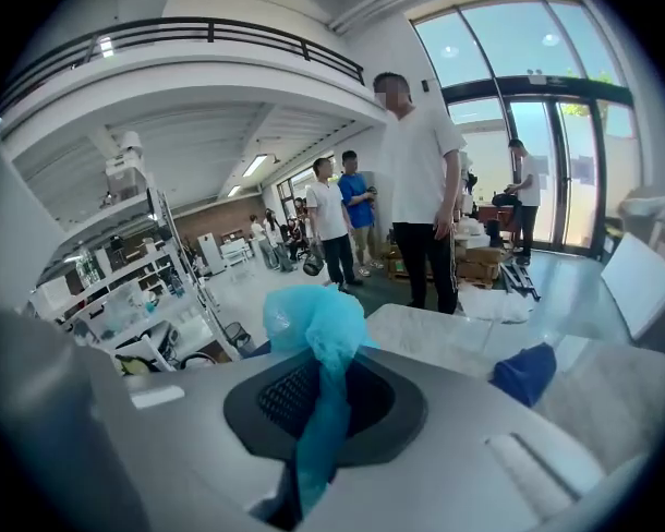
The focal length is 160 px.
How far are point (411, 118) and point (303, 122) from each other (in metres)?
2.484

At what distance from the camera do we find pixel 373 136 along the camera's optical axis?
2544mm

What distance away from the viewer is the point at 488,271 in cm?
125.6

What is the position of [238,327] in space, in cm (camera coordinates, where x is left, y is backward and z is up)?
(95.1, -149.4, -62.3)

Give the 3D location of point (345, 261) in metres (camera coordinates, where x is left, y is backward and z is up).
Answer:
(-0.149, -1.969, 0.059)

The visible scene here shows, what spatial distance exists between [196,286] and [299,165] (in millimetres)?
4194

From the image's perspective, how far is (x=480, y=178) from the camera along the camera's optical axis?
186.5 cm

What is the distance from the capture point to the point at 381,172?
2.768 meters

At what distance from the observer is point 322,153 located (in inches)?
141.90

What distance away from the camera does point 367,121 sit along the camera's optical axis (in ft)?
7.025

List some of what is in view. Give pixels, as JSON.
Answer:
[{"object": "crumpled teal wad", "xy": [314, 326]}]

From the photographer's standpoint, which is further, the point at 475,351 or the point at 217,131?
the point at 217,131

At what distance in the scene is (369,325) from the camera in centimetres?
50.2

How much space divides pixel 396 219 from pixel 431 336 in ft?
2.718

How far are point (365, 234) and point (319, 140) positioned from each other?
286.6 cm

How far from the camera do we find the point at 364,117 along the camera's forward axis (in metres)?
1.974

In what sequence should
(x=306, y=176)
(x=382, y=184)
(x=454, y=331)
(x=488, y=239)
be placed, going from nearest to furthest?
(x=454, y=331)
(x=488, y=239)
(x=382, y=184)
(x=306, y=176)

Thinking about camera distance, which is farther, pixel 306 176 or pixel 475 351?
pixel 306 176
